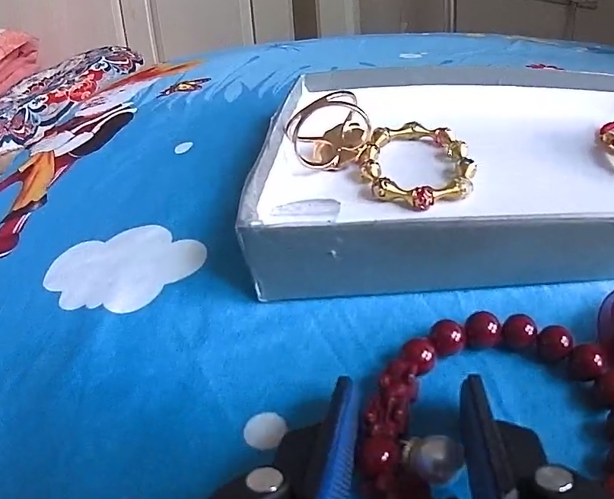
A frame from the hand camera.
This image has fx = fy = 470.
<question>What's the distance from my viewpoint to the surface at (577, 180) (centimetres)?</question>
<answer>Approx. 20.4 cm</answer>
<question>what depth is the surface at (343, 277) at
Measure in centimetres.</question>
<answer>Approx. 15.9 cm</answer>
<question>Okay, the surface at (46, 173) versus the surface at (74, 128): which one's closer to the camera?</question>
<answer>The surface at (46, 173)</answer>
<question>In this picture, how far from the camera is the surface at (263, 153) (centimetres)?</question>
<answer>Approx. 19.6 cm</answer>
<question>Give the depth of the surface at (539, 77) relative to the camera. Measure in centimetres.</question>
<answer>Approx. 26.4 cm</answer>
